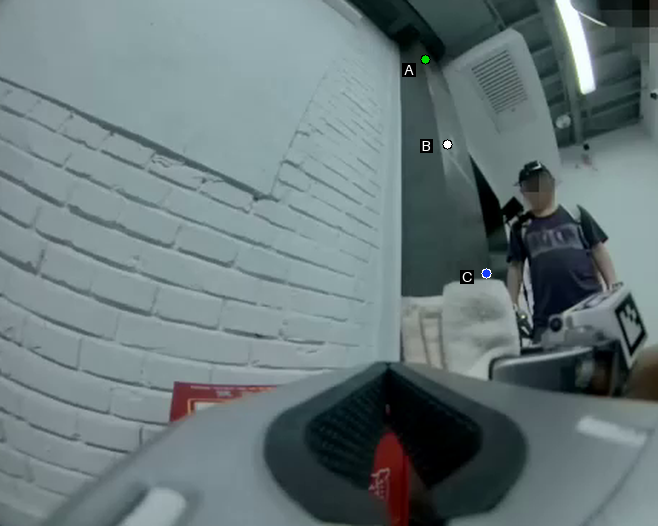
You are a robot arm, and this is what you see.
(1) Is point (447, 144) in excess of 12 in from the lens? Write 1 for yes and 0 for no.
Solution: 1
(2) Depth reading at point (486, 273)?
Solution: Roughly 26.4 in
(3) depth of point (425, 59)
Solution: Roughly 41.6 in
